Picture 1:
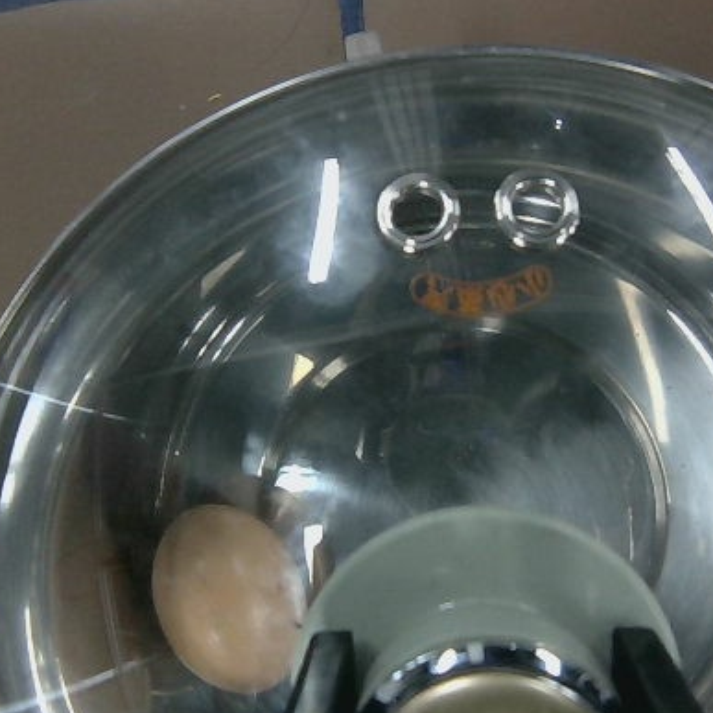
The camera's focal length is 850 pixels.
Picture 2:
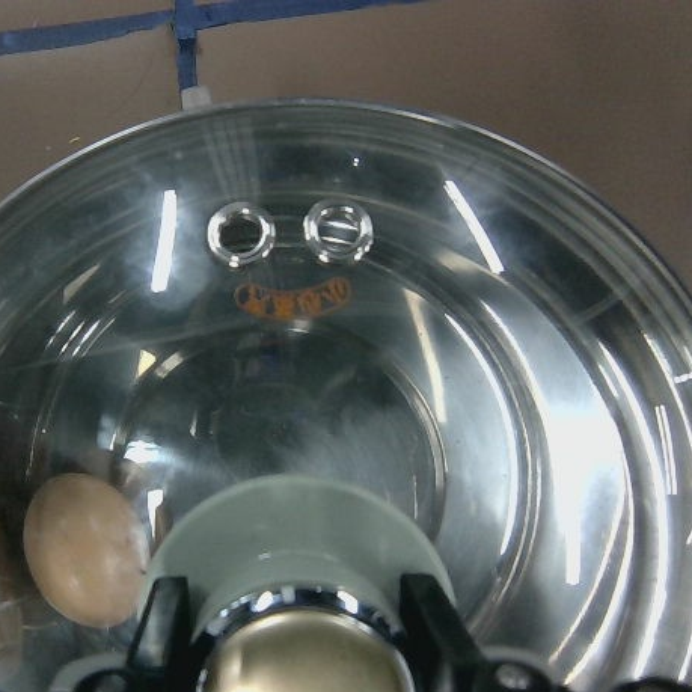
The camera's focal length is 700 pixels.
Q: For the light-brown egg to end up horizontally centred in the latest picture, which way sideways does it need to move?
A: right
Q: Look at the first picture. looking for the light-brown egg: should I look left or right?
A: left
